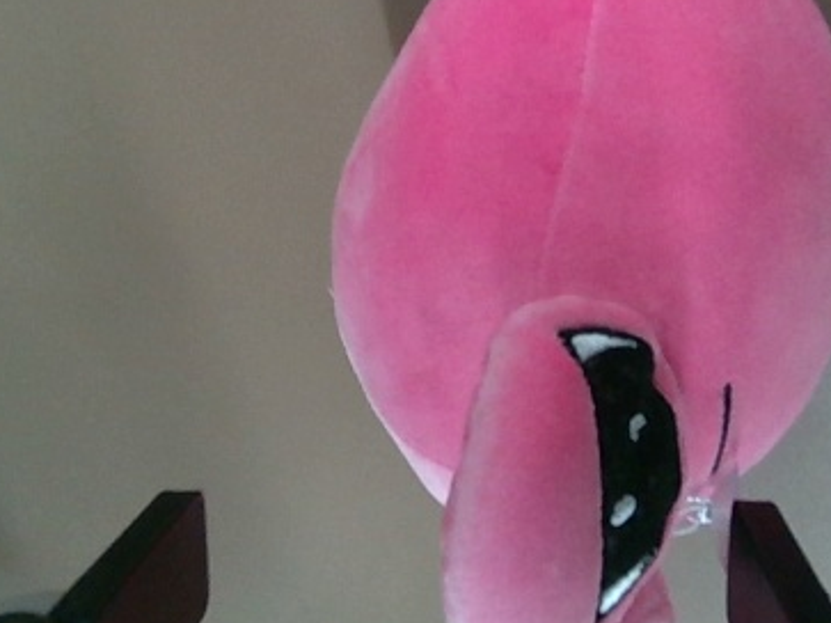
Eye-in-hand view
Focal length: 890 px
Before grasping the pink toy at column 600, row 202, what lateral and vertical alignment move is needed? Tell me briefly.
I'd say 25 mm to the right and 65 mm up.

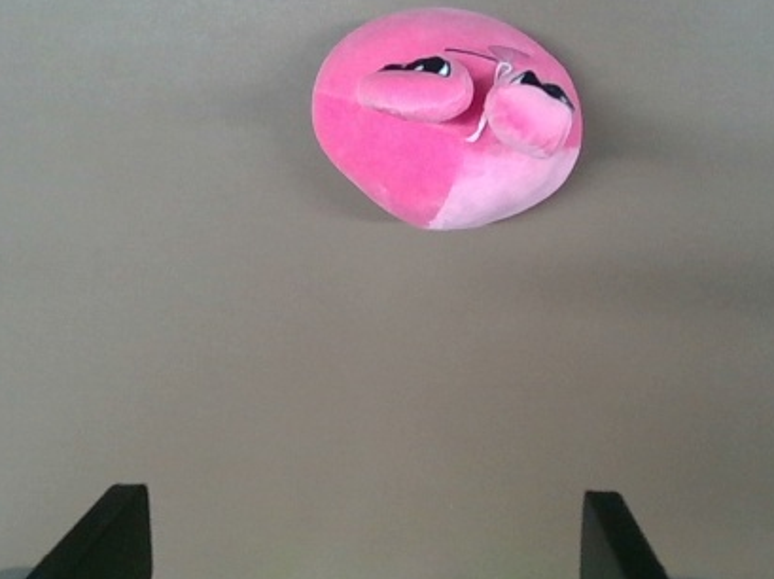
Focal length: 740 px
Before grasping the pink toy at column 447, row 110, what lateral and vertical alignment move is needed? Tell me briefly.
I'd say 28 mm to the right and 121 mm up.

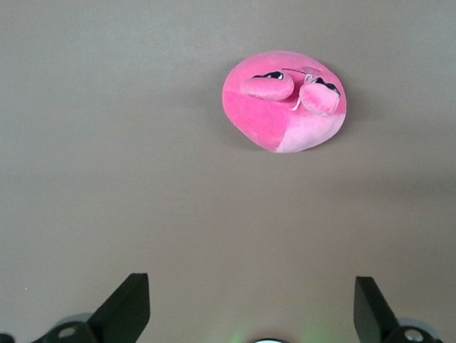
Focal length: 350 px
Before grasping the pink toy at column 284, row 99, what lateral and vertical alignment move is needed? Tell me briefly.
I'd say 23 mm to the right and 121 mm up.

